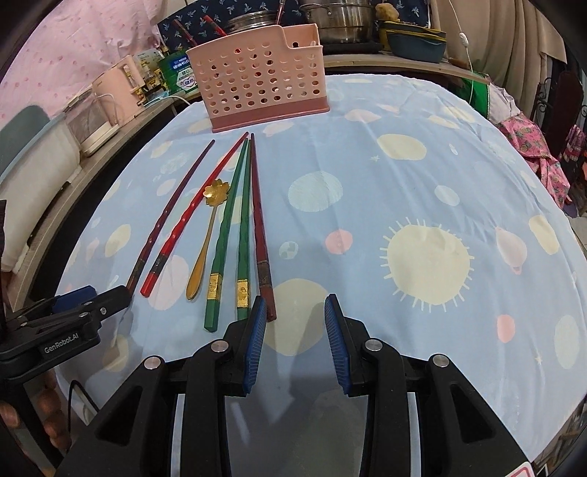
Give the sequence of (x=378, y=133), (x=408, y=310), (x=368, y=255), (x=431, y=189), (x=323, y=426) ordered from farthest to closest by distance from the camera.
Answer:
(x=378, y=133)
(x=431, y=189)
(x=368, y=255)
(x=408, y=310)
(x=323, y=426)

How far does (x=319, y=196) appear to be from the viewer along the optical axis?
0.594 ft

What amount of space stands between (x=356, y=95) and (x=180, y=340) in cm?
41.8

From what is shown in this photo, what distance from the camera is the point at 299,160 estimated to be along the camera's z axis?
21.3 cm

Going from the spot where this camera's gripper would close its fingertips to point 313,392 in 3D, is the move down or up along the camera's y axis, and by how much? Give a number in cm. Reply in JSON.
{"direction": "down", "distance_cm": 4.0}

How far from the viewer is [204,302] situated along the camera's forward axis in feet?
0.471

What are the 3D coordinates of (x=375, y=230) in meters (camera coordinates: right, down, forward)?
(0.056, -0.011, 0.151)

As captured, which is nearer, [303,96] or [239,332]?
[239,332]

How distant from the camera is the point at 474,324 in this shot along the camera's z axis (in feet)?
0.326

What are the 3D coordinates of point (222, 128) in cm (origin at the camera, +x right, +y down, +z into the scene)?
(-11.0, -18.0, 30.1)

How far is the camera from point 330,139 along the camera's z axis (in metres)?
0.228

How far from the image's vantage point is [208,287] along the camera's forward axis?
150 millimetres

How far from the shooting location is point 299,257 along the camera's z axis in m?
0.151

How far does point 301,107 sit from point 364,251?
25.0cm

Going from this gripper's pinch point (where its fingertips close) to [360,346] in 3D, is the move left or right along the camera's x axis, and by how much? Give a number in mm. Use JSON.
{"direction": "right", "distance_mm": 24}

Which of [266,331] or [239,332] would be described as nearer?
[239,332]

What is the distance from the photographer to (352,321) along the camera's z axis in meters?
0.094

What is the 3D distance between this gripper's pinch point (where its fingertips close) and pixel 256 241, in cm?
6.1

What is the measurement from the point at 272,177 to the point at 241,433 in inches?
8.01

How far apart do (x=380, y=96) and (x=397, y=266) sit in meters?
0.331

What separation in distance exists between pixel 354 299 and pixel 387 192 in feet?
0.313

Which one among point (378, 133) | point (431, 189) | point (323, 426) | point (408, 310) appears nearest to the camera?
point (323, 426)

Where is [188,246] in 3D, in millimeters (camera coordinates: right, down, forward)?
(-90, 0, 177)

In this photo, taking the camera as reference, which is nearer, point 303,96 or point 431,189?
point 431,189

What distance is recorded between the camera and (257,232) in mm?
168

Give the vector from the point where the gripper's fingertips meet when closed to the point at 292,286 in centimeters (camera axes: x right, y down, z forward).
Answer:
(-0.2, -1.2, 1.1)

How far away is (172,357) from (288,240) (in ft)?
0.381
